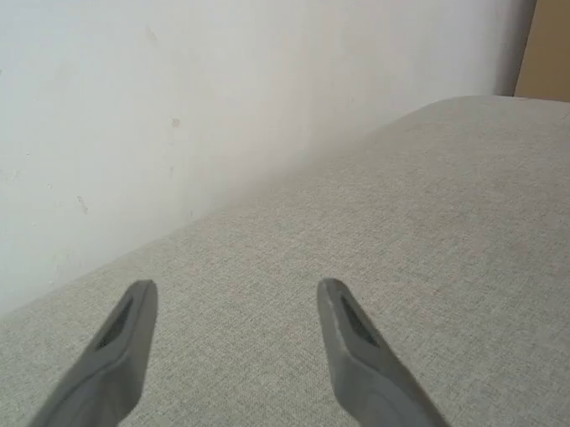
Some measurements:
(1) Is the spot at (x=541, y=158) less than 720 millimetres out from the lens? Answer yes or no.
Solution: yes
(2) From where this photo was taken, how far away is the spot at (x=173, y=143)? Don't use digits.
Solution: four hundred fifty-one millimetres
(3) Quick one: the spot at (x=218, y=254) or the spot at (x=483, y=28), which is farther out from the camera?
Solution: the spot at (x=483, y=28)
